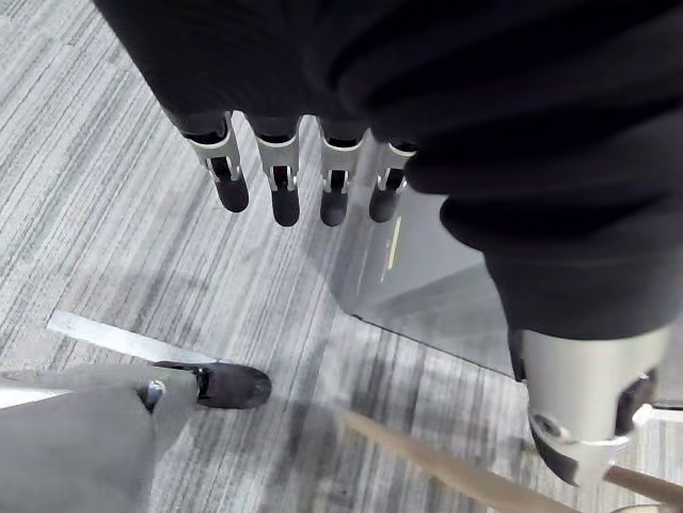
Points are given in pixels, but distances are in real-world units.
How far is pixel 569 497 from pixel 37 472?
33.72 inches

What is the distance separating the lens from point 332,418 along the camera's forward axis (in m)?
0.563

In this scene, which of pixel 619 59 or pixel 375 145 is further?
pixel 375 145

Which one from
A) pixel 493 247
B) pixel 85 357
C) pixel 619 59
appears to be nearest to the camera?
pixel 619 59

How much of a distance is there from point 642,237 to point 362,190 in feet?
2.171

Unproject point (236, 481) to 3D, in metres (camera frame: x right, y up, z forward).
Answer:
(-0.177, -0.332, 0.499)

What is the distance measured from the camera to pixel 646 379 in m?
0.097

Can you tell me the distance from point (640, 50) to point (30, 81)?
0.873 meters

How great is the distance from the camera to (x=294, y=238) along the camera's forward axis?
62.3cm

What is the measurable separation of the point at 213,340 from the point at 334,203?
0.455 meters

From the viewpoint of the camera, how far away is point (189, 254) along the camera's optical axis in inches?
22.19

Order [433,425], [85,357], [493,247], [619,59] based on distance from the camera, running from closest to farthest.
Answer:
1. [619,59]
2. [493,247]
3. [85,357]
4. [433,425]

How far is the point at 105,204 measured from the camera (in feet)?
1.807

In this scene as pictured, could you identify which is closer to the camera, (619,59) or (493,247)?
(619,59)

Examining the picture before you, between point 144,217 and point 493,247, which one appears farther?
point 144,217

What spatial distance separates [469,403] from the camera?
0.642 m

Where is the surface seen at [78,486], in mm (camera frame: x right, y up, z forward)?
(-134, -108, 156)

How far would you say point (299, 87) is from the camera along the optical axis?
0.223 ft

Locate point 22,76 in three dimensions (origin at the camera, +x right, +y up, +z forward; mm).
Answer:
(-596, 344, 573)

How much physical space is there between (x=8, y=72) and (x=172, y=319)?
549 millimetres

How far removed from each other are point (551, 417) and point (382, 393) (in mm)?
512

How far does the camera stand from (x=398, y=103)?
2.18 inches

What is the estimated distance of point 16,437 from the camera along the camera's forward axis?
0.150 meters
